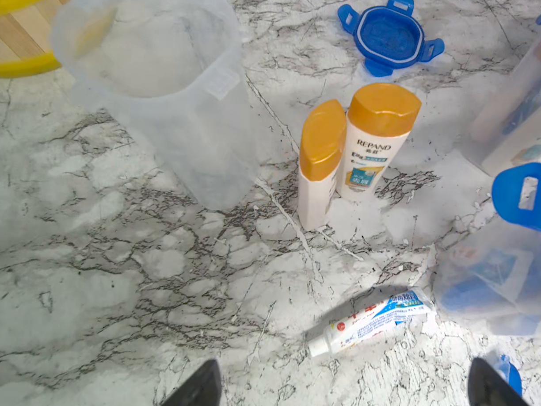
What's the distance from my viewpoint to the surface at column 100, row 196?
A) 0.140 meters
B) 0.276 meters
B
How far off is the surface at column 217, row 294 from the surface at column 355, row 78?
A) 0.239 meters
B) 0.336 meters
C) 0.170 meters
A
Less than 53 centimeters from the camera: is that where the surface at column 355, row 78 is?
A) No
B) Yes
B
